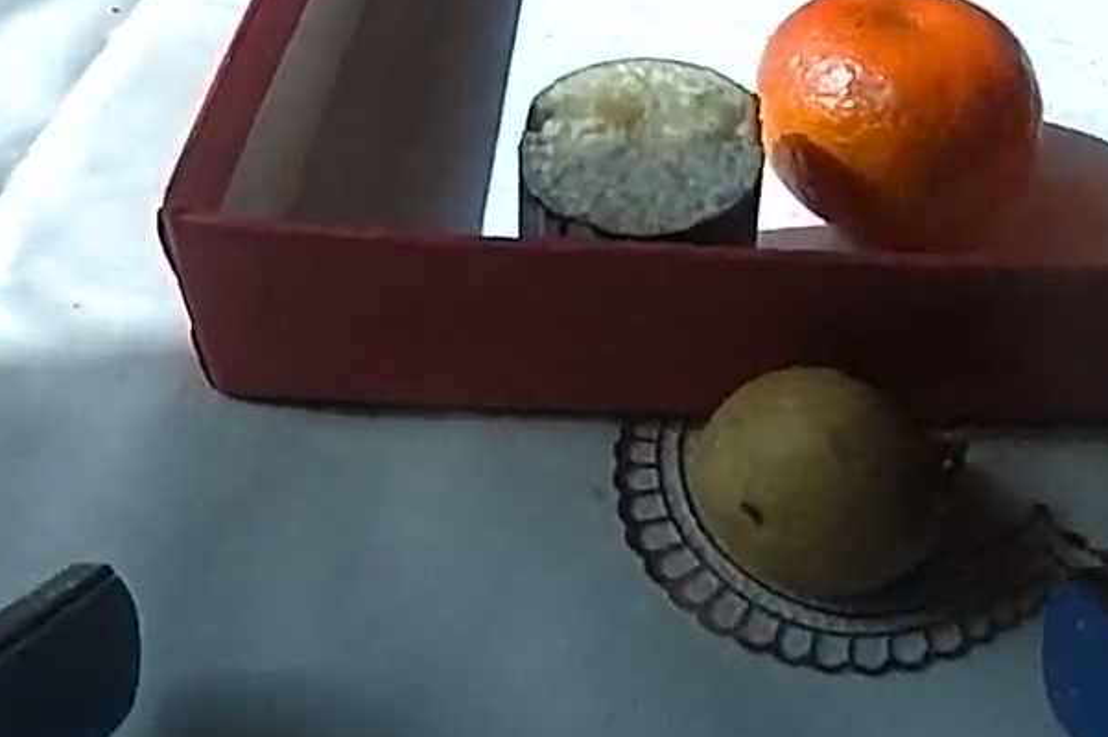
Can you estimate how wide the small yellowish-brown round fruit actually is in mm? Leave out the unit.
31
what is distance of the red box to the camera
Report lengths in mm. Leave out the unit.
173
how far between the small yellowish-brown round fruit at pixel column 815, row 483 and the red box at pixel column 1000, row 332
Report lengths in mm. Leave out the unit.
37
